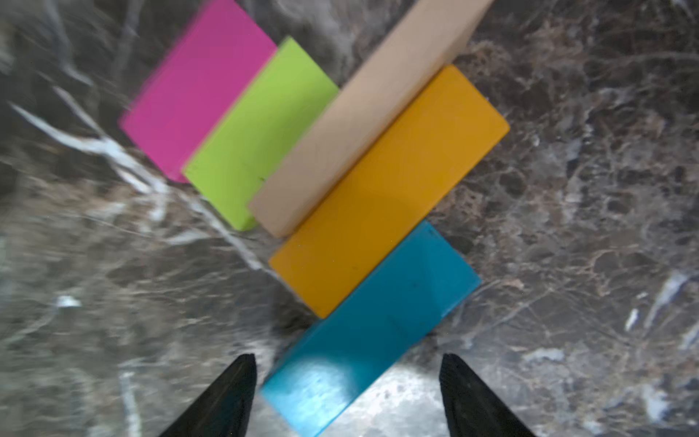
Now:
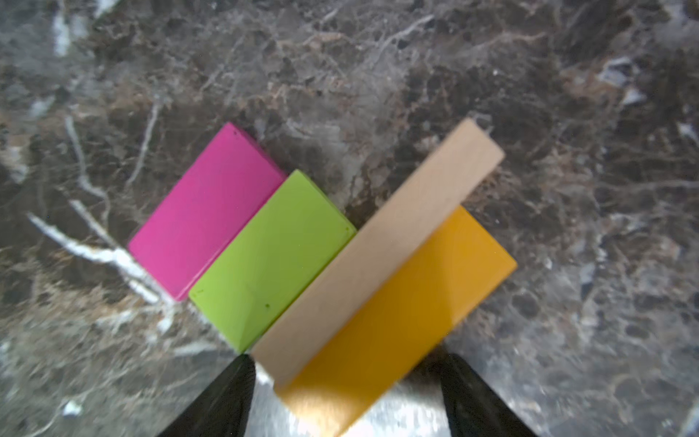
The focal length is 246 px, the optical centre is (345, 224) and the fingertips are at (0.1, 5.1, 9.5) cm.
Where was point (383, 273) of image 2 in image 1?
[379, 114]
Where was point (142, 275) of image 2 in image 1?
[134, 165]
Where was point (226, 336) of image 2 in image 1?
[220, 218]
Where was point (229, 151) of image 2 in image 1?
[220, 21]
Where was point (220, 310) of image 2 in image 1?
[214, 187]
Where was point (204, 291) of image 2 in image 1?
[198, 169]
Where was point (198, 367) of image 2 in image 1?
[191, 256]
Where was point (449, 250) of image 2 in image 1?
[441, 109]
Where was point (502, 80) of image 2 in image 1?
out of view
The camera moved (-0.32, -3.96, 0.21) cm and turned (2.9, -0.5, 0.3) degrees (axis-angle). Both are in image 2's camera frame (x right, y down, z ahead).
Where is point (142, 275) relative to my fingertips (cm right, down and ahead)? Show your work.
Same point in image 1: (134, 165)
Lens distortion: small
Corrected for the turn = (134, 165) rotated by (-2.9, 0.5, -0.3) degrees = (140, 179)
Shift in y = 179 − 275 = -96 px
Pixels from centre = 179 − 224 = -45 px
Depth = (focal length × move down − pixels from centre × move ahead) / shift = (246 × (-3.96) − (-45) × 0.21) / (-96) = (-974.16 − (-9.45)) / (-96) = -964.71 / (-96) = 10.0 cm
Right of the camera = (x − centre x) × depth / focal length = (142 − 345) × 10.0 / 246 = -8.3 cm
Down from the camera = (y − centre y) × depth / focal length = (275 − 224) × 10.0 / 246 = 2.1 cm
Offset = (right, down, depth) − fingertips = (-8.3, 2.1, 10.0) − (0.1, 5.1, 9.5) = (-8.4, -3.0, 0.5) cm
If I closed now, would that point be between the fingertips? no
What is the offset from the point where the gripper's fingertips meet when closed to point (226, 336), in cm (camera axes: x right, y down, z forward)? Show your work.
Same point in image 1: (220, 218)
Lens distortion: small
Corrected for the turn = (220, 218) rotated by (-2.9, 0.5, -0.3) degrees = (223, 231)
Shift in y = 231 − 336 = -105 px
Pixels from centre = 231 − 224 = 7 px
Depth = (focal length × move down − pixels from centre × move ahead) / shift = (246 × (-3.96) − 7 × 0.21) / (-105) = (-974.16 − 1.47) / (-105) = -975.63 / (-105) = 9.3 cm
Right of the camera ≈ -4.5 cm
Down from the camera ≈ 3.9 cm
Offset = (right, down, depth) − fingertips = (-4.5, 3.9, 9.3) − (0.1, 5.1, 9.5) = (-4.6, -1.2, -0.2) cm
If I closed now, would that point be between the fingertips? maybe
